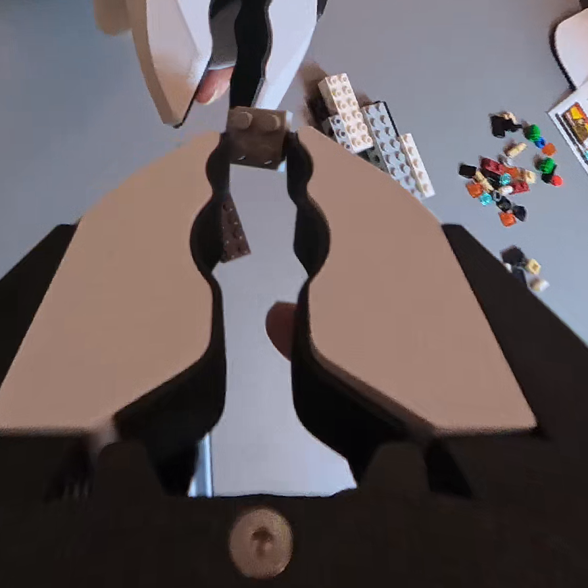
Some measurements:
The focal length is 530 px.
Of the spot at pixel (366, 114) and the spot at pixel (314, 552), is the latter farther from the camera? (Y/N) N
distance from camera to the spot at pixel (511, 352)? Roughly 7.8 cm
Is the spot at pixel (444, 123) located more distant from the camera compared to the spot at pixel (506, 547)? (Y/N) Y
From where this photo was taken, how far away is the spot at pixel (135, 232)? Roughly 9.1 cm
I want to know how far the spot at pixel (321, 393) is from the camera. Roughly 7.7 cm
